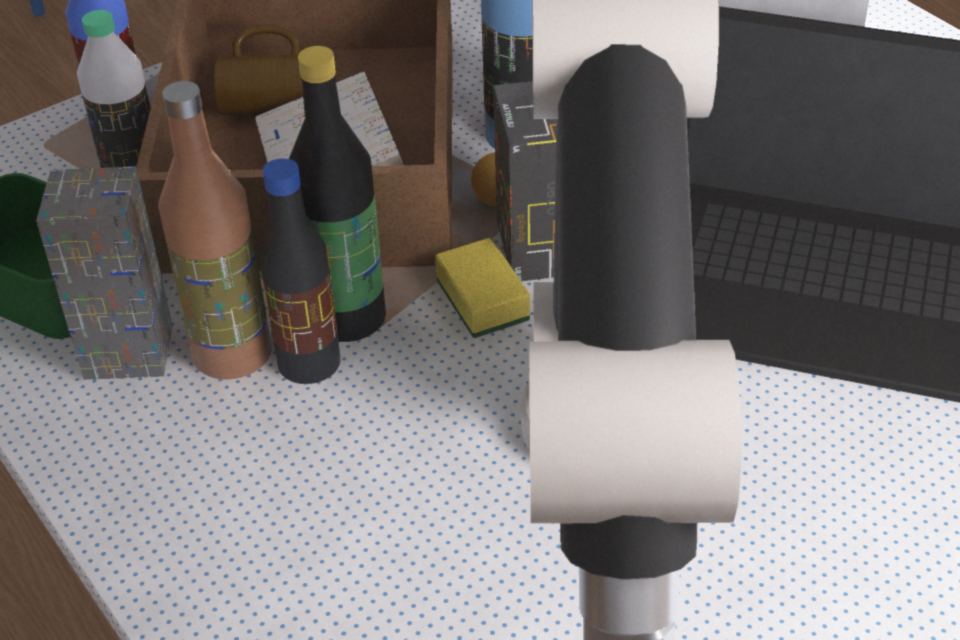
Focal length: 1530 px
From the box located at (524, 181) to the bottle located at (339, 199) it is 0.19 m.
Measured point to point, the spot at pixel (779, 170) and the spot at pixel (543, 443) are 0.83 m apart.
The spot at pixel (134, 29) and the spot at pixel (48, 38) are 0.19 m apart.
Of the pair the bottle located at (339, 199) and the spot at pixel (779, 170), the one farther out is the spot at pixel (779, 170).
